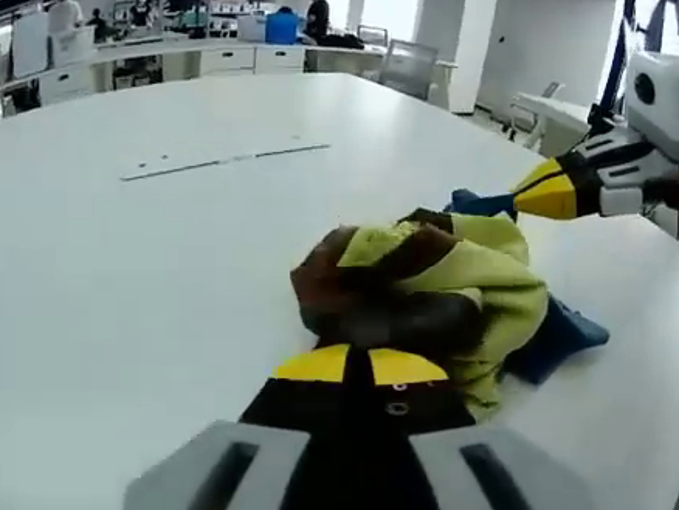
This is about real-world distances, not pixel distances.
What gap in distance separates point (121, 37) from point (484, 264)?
18.153 ft

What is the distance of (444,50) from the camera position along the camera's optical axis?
3.560 metres

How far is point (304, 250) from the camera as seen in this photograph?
10.72 inches

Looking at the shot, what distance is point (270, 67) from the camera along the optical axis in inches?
81.72

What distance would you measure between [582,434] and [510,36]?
17.718 ft

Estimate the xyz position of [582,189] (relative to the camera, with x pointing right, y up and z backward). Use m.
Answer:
(0.167, 0.039, -0.177)

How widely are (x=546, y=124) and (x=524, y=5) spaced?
10.808 feet

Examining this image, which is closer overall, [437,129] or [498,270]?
[498,270]

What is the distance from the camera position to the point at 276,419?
0.255 ft

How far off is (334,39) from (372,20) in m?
3.503

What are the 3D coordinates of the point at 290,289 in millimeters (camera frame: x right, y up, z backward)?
(-36, -25, -238)

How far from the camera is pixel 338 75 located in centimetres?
99.6

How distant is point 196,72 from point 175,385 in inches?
94.64

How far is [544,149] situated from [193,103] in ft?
7.491

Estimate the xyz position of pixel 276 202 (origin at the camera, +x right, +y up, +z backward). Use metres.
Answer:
(-0.064, 0.053, -0.326)

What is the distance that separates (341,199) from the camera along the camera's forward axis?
1.133 feet

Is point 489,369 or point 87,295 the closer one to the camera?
point 489,369

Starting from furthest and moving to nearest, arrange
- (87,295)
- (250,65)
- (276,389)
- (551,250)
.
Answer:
1. (250,65)
2. (551,250)
3. (87,295)
4. (276,389)

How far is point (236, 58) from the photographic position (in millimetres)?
1899

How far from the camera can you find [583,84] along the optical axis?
3.105m

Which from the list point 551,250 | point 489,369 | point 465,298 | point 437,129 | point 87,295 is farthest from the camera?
point 437,129

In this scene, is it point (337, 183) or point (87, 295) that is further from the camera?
point (337, 183)

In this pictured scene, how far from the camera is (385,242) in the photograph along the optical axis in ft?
0.481
